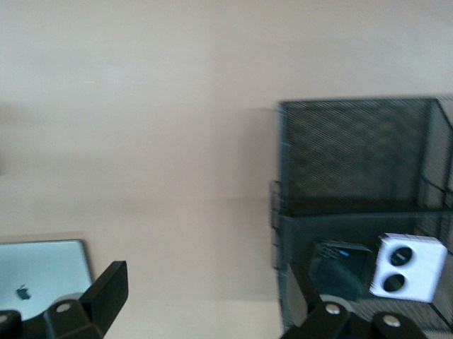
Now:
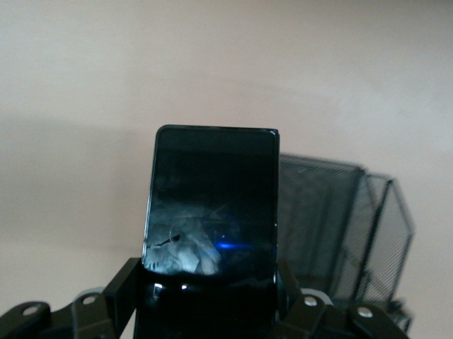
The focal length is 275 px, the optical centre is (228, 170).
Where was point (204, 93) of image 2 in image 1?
[277, 58]
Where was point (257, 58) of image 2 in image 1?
[318, 18]
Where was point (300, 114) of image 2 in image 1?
[364, 58]
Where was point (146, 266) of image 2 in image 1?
moved
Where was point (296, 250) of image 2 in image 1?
[377, 183]
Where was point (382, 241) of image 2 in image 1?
out of view
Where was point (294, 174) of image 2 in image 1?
[366, 113]
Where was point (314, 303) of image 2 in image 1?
on the gripper
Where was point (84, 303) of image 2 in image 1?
on the gripper
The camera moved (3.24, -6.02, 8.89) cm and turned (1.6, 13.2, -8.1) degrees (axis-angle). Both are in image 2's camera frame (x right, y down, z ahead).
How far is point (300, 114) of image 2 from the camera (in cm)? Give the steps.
Match in image 1: (364, 58)
Lens distortion: small
With the camera's turn undone = (364, 58) rotated by (-1.6, -13.2, 8.1) degrees = (303, 90)
Shift in y = 90 − 114 = -24 px
Pixels from centre = 90 − 170 = -80 px
Depth = (focal length × move down − pixels from centre × move ahead) ÷ shift = (275 × (-6.02) − (-80) × 8.89) ÷ (-24) = (-1655.5 − (-711.2)) ÷ (-24) = -944.3 ÷ (-24) = 39.3 cm
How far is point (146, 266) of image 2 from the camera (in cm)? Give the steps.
Match in image 1: it moved, so can't triangulate
Estimated depth ≈ 14.1 cm
